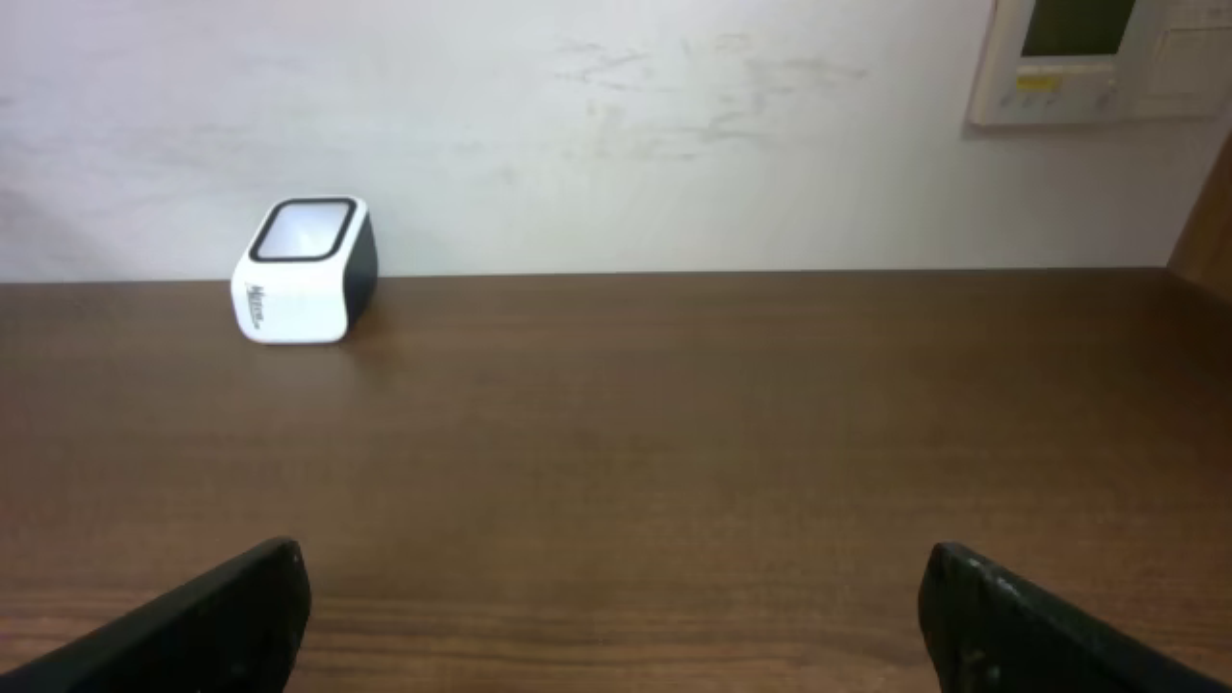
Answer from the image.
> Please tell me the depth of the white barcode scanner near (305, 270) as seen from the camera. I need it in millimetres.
Approximately 492 millimetres.
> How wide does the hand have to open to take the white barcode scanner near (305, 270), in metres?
Approximately 0.115 metres.
